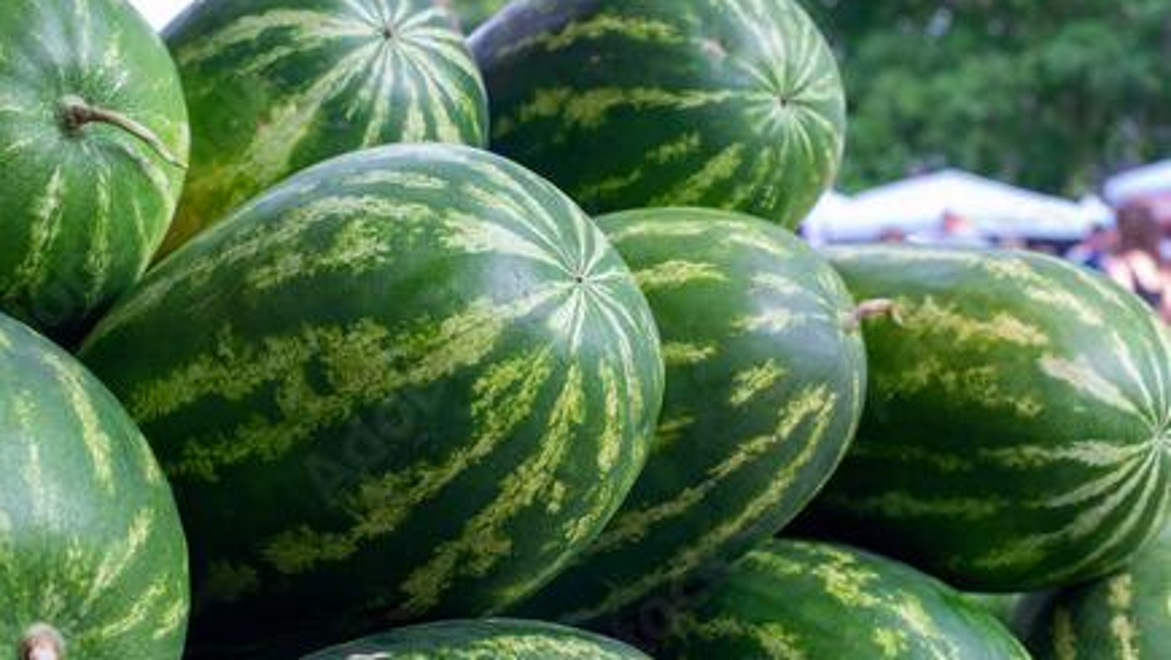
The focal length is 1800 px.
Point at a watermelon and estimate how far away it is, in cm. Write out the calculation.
Pixel: (383, 397)
Opposite edges: (179, 494), (631, 278)
Apparent size = √((631 - 179)² + (494 - 278)²) = 501 px
True size ≈ 28.1 cm
Depth = focal length × true size / apparent size = 1800 × 28.1 / 501 = 101.0 cm
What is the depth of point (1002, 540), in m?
1.30
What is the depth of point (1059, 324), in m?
1.31
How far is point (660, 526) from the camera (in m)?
1.17
